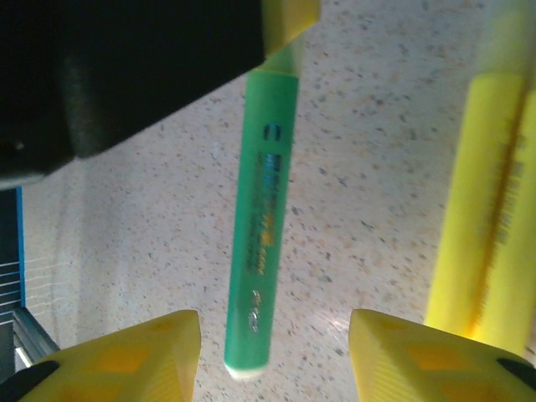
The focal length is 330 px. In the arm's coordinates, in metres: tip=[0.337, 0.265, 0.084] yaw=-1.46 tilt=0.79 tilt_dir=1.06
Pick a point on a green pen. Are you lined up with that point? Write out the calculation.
Green pen: pixel (260, 227)
Spot straight below the gripper: (375, 275)
Error right in the picture ≈ -0.005 m
Error up in the picture ≈ 0.028 m
Picture right, in the arm's axes = (cos(yaw), sin(yaw)) = (cos(-1.46), sin(-1.46)) = (0.111, -0.994)
Picture up, in the arm's axes = (-sin(yaw), cos(yaw)) = (0.994, 0.111)
Move = error right * picture right + error up * picture up = -0.005 * (0.111, -0.994) + 0.028 * (0.994, 0.111) = (0.027, 0.008) m
Goal = tip + move = (0.337, 0.265) + (0.027, 0.008) = (0.364, 0.273) m
Length of the move = sqrt(0.027^2 + 0.008^2) = 0.028 m
Lined up (within 0.02 m)? 0.028 >= 0.02, so no
